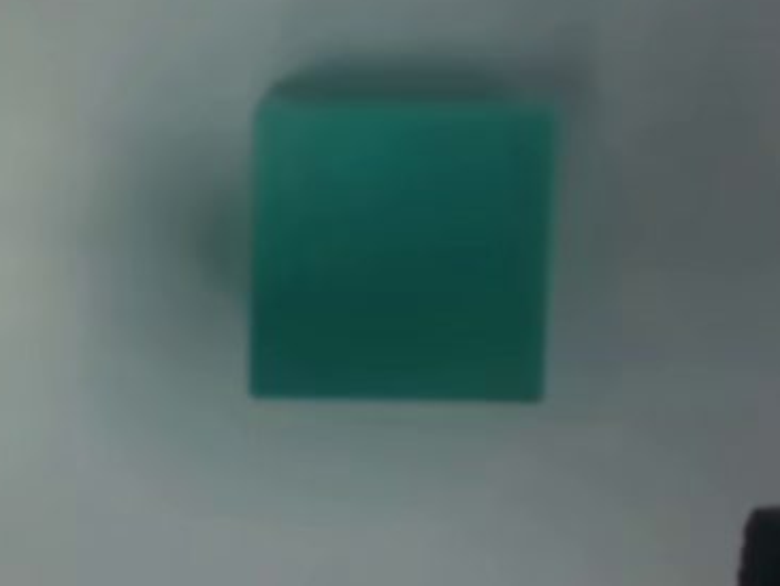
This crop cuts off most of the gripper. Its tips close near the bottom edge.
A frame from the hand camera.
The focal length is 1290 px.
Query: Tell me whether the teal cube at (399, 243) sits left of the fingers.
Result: Nope
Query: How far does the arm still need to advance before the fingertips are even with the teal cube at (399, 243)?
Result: Around 5.8 cm
